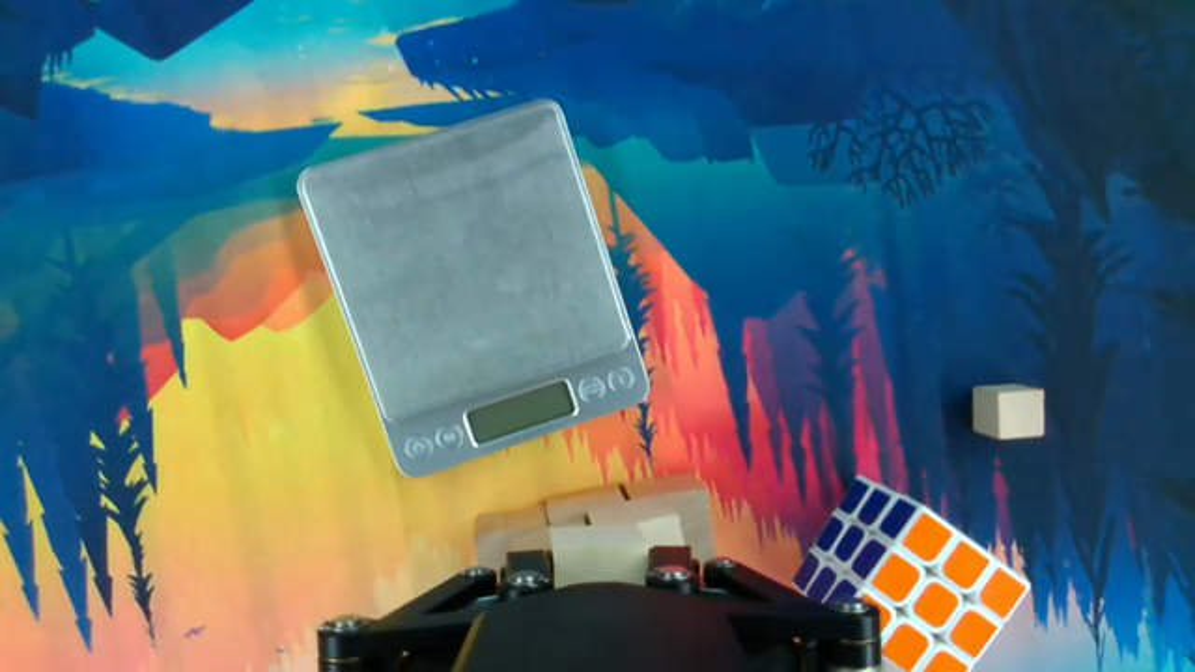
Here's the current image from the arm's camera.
If someone who confuses left with right were asked to point at the object on the left here, which would they point at, the small pale cube seen at (1005, 404) or the small pale wooden block seen at (570, 506)?
Answer:
the small pale cube
To centre the small pale cube seen at (1005, 404), which direction would be productive to pan, left or right?
Answer:
right
Would you advise leaving a smaller empty area for the silver scale seen at (458, 230) than for the small pale cube seen at (1005, 404) on a desk?
Answer:
no
In a top-to-bottom list of what's in the photo, would the small pale cube seen at (1005, 404) be placed ahead of the small pale wooden block seen at (570, 506)?
Answer:
yes
